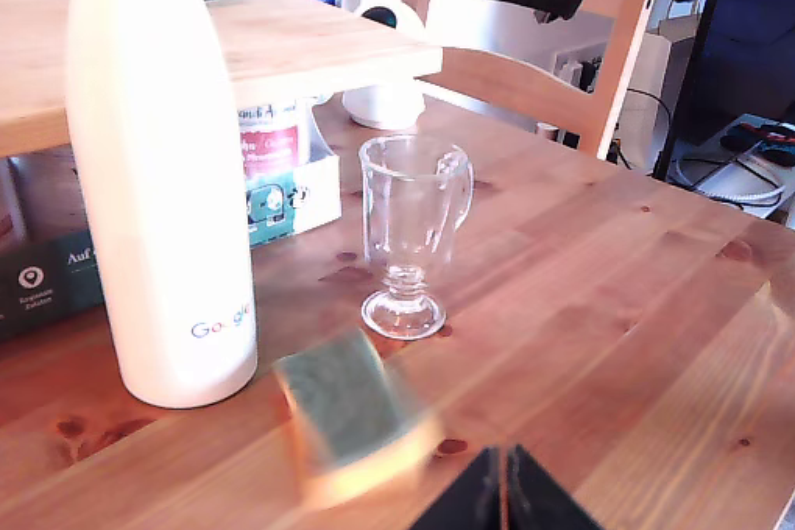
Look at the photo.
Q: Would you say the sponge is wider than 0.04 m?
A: Yes
